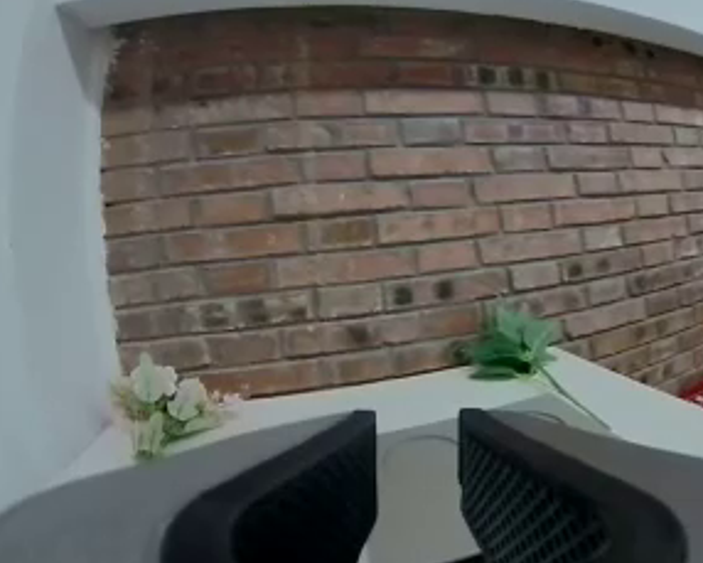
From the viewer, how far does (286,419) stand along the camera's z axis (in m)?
0.554

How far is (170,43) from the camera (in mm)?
586

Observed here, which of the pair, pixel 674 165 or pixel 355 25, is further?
pixel 674 165

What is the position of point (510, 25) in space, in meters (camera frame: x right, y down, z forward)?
(0.325, -0.546, 0.629)

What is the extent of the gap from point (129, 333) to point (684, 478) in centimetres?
72.9

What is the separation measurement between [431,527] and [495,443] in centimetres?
20.9

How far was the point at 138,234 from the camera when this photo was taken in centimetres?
61.2

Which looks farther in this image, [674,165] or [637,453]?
[674,165]

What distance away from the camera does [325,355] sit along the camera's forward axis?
0.651m

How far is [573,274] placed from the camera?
68.3cm

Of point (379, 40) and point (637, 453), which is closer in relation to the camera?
point (637, 453)

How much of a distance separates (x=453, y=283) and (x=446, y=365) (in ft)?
0.501

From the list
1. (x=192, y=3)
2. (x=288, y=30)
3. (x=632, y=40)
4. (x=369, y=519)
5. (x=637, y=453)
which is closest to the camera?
(x=637, y=453)

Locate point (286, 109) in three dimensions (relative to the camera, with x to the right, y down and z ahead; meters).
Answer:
(-0.122, -0.300, 0.615)

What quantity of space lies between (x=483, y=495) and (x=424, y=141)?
0.641m

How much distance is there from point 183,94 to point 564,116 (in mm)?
761

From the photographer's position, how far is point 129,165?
60.1cm

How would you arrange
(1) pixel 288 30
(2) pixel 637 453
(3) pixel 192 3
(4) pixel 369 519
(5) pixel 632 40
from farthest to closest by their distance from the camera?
(5) pixel 632 40, (1) pixel 288 30, (3) pixel 192 3, (4) pixel 369 519, (2) pixel 637 453

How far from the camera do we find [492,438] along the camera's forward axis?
85 millimetres

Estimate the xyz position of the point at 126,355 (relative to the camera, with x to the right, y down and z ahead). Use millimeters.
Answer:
(-396, 135, 625)

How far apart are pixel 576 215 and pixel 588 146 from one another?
0.537ft

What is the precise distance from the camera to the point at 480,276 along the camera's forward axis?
2.182 ft

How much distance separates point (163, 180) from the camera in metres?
0.608
